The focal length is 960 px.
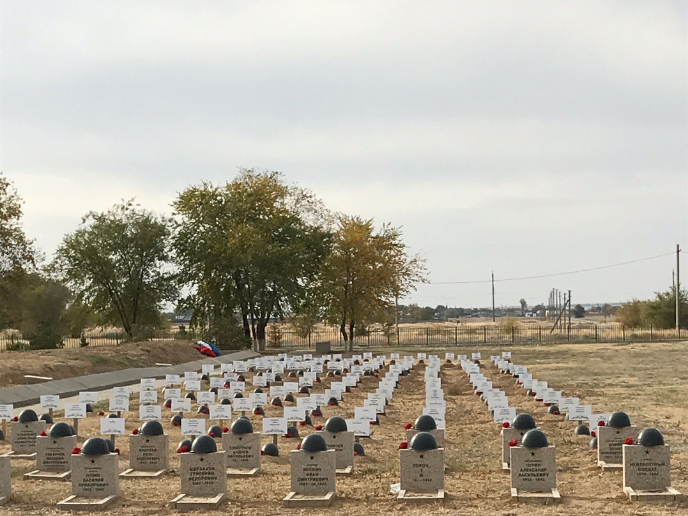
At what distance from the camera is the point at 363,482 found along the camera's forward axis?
12.9 meters

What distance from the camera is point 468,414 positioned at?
70.1ft

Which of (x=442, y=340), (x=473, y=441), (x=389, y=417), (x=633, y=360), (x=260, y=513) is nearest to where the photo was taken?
(x=260, y=513)

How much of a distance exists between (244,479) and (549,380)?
1972cm

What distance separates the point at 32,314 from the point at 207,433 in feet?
184

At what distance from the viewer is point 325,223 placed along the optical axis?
6209 cm

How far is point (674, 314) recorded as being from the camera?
7880 cm

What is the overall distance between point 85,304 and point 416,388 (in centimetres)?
3051

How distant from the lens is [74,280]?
53.7m

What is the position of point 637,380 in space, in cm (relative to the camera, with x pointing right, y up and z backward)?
(958, -399, -3118)

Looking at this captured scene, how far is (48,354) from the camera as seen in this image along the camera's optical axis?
34.1 metres

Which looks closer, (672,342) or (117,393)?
(117,393)

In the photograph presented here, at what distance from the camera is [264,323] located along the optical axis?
56658mm

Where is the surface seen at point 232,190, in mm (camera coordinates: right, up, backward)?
(-6694, 4035, -57284)

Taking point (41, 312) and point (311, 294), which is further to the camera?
point (41, 312)

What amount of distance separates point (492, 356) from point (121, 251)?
23345mm

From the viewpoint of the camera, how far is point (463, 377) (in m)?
32.6

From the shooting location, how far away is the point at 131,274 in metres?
54.5

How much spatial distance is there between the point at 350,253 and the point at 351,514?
47914mm

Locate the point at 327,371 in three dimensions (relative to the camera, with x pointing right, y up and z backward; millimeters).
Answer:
(-613, -4206, -35281)

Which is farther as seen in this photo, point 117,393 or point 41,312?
point 41,312

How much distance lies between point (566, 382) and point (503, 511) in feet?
67.3

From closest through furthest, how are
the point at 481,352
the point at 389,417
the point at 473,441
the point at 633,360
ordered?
the point at 473,441, the point at 389,417, the point at 633,360, the point at 481,352
